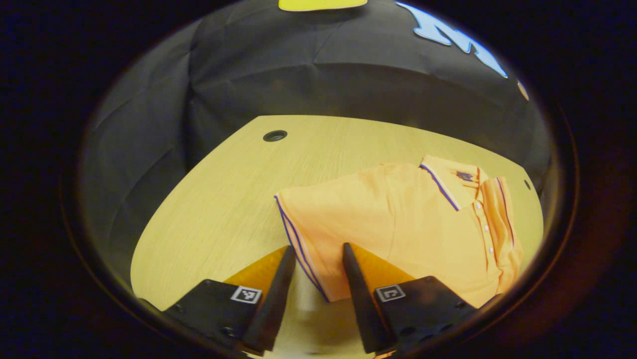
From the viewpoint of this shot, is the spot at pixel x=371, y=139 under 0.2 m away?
No
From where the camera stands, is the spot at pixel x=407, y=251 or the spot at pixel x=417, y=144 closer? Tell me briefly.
The spot at pixel x=407, y=251.
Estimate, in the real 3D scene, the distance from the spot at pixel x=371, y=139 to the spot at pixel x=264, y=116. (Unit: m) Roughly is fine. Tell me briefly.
Around 0.35 m, point to point.
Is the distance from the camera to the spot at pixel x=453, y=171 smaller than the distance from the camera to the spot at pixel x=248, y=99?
Yes
